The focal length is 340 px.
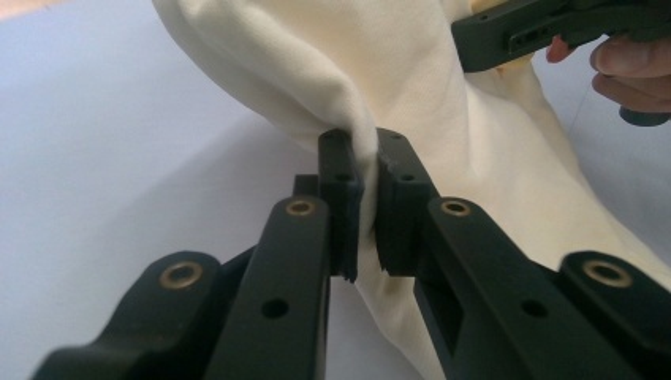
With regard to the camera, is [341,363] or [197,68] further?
[197,68]

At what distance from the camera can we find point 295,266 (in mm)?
61

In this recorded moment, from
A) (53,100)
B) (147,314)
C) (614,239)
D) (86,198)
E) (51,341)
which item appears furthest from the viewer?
(614,239)

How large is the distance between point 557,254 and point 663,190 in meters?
0.141

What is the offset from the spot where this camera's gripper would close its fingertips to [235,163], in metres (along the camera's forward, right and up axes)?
(0.072, -0.057, 0.009)

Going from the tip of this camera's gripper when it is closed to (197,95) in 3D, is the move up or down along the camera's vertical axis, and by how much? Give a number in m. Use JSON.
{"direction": "up", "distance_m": 0.049}

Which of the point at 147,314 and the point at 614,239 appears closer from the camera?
the point at 147,314

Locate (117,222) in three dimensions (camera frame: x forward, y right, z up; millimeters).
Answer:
(150, -96, -14)

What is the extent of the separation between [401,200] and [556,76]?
295mm

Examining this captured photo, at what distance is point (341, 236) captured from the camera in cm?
8.8

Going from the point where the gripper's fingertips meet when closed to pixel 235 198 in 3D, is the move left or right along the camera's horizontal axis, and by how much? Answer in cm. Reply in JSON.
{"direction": "left", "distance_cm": 5.4}

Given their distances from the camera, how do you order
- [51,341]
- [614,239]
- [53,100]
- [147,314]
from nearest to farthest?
[147,314] < [51,341] < [53,100] < [614,239]

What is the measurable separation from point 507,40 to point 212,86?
155mm

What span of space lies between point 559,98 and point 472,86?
0.161 metres

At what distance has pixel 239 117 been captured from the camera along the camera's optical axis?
0.641 ft

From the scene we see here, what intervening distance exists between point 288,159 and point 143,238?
0.080 metres

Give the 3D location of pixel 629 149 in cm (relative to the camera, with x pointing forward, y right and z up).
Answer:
(26.9, 23.2, 3.2)

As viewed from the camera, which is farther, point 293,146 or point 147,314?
point 293,146

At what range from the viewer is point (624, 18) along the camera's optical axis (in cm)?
12.3

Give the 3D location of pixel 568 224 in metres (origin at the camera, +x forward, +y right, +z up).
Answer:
(0.197, 0.134, -0.019)

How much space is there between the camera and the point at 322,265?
2.43 inches

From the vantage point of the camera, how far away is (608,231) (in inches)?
8.05

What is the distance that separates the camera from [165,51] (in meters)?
0.207

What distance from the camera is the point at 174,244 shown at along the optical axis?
151 mm

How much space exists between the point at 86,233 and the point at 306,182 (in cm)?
11.2

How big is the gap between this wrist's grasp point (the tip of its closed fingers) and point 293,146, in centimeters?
9.3

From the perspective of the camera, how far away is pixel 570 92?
0.289 meters
